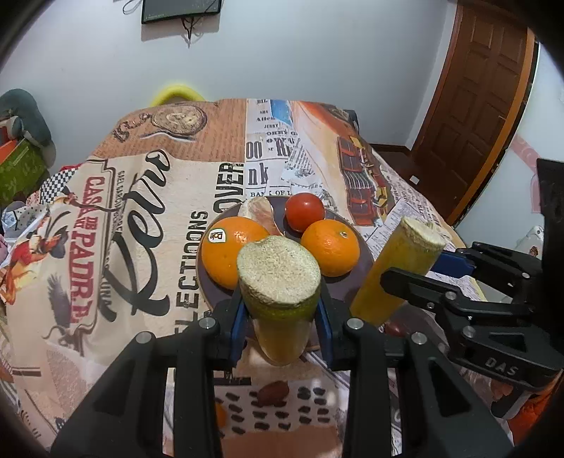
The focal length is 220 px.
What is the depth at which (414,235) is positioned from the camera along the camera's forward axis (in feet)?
0.365

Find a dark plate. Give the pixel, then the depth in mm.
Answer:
[340,291], 221 mm

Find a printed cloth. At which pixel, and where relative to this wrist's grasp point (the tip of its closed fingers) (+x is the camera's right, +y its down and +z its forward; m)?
(148, 211), offset (-0.178, -0.055, 0.119)

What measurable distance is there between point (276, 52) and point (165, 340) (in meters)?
1.359

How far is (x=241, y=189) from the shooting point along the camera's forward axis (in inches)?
12.47

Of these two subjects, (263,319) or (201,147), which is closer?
(263,319)

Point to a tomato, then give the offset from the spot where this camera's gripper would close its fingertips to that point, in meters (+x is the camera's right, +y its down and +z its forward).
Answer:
(305, 211), offset (0.026, -0.052, 0.111)

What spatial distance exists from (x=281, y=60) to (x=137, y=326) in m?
1.360

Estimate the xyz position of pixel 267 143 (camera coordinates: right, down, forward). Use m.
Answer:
(-0.030, -0.165, 0.405)

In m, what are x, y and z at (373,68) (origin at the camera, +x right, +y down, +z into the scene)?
(0.662, -1.164, 1.168)

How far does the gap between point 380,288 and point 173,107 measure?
55.0 centimetres

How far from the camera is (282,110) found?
1.585 feet

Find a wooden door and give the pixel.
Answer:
(476, 106)

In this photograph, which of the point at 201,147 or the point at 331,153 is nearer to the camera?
the point at 201,147

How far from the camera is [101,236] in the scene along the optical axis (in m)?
0.210

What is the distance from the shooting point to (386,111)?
4.999 ft

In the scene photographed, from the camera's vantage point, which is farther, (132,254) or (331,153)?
(331,153)

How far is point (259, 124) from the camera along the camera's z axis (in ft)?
1.475

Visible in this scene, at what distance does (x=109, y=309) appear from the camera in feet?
0.502

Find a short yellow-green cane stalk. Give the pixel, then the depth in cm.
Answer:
(279,282), 7.6 cm

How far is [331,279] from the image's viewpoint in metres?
0.230

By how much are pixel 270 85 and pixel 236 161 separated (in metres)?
1.040
